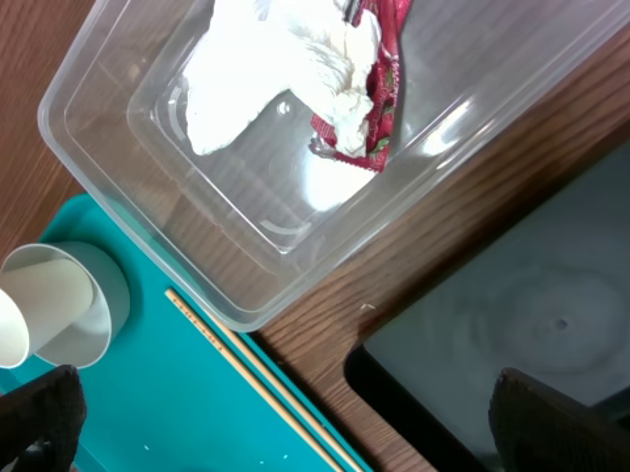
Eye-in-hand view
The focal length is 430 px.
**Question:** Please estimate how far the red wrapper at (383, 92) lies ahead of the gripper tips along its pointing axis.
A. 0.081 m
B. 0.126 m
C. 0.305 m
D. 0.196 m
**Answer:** D. 0.196 m

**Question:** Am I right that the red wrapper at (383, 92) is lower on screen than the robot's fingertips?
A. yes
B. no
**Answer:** B. no

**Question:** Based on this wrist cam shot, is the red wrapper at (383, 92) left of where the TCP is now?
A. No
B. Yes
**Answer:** A. No

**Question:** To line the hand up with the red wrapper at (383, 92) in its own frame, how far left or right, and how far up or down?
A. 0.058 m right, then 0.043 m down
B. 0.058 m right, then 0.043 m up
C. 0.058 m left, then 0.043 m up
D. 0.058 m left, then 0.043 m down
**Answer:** B. 0.058 m right, then 0.043 m up

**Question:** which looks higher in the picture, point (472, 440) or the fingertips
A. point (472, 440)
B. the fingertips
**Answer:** B. the fingertips

